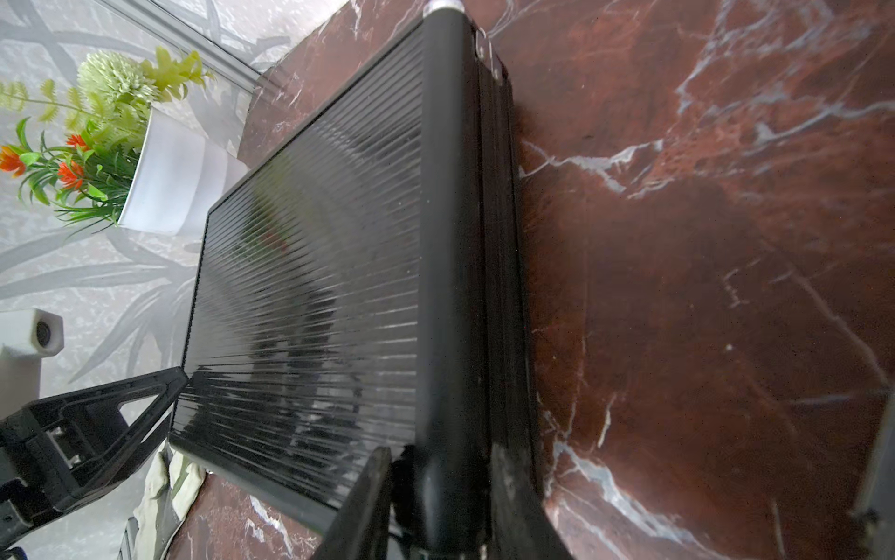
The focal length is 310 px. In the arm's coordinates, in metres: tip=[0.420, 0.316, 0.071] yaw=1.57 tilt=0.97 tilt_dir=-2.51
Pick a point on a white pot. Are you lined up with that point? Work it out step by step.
White pot: at (179, 179)
Spot straight below the gripper: (439, 461)
Error right in the image ≈ -0.326 m
Error up in the image ≈ 0.205 m
Image right, in the arm's axes = (cos(yaw), sin(yaw)) = (cos(1.57), sin(1.57)) = (0.001, 1.000)
Image up, in the arm's axes = (-sin(yaw), cos(yaw)) = (-1.000, 0.001)
Move = error right × image right + error up × image up = -0.326 × (0.001, 1.000) + 0.205 × (-1.000, 0.001) = (-0.205, -0.326) m
Goal = tip + move = (0.420, 0.316) + (-0.205, -0.326) = (0.215, -0.010) m
Length of the move = √((-0.205)² + (-0.326)²) = 0.385 m
Lined up (within 0.02 m)? 0.385 ≥ 0.02, so no
